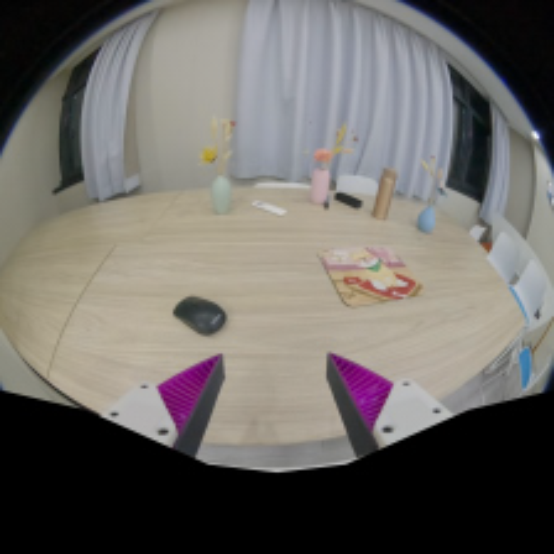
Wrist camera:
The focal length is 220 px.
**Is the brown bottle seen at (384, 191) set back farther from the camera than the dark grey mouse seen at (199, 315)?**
Yes.

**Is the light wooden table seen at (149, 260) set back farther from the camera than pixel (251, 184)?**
No.

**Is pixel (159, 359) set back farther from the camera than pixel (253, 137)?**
No.

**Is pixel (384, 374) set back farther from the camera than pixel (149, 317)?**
No.

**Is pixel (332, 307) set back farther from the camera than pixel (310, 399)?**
Yes.

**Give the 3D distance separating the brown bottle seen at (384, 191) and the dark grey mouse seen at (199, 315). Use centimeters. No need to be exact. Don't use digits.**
Seventy-six centimetres.

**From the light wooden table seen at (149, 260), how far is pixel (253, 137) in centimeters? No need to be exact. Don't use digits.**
Ninety-nine centimetres.

